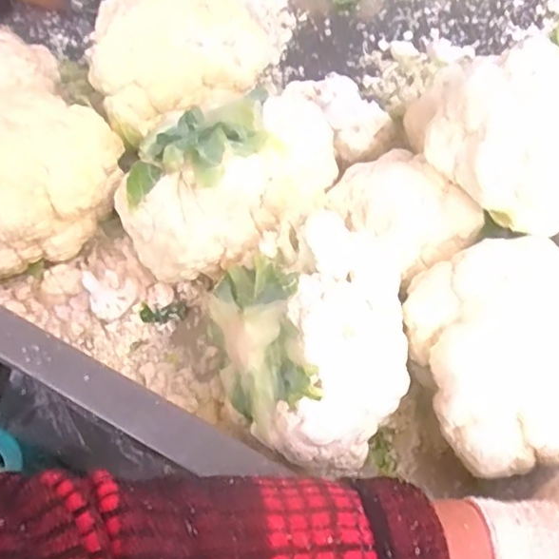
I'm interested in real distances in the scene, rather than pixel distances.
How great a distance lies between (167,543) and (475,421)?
0.686 ft

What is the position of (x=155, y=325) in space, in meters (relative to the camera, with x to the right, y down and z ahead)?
(-0.105, 0.039, 0.531)

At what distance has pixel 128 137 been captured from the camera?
58.2 cm

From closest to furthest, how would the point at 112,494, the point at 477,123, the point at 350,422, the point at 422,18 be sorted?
the point at 112,494 → the point at 350,422 → the point at 477,123 → the point at 422,18

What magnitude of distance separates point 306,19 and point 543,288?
1.595ft

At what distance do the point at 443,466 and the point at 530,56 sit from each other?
0.299 metres

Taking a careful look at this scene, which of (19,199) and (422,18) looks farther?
(422,18)

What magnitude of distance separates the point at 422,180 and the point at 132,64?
279 mm

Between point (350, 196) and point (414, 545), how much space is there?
266mm

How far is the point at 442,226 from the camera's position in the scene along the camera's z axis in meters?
0.465

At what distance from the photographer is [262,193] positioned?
0.460 m

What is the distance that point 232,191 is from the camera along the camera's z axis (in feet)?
1.496

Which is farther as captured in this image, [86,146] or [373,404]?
[86,146]

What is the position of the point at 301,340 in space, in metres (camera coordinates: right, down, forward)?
(0.013, 0.036, 0.368)

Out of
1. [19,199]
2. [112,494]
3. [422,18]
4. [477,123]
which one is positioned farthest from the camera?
[422,18]

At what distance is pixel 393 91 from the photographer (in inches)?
26.19

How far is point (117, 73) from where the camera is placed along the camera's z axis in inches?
21.78

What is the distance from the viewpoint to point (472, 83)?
0.425 meters

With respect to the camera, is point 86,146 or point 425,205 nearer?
point 425,205

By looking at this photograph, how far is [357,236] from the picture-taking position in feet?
1.325

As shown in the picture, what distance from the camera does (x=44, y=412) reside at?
0.627m

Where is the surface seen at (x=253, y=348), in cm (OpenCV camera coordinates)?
(-1.6, 4.3, 39.3)

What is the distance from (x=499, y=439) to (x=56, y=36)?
0.662 metres
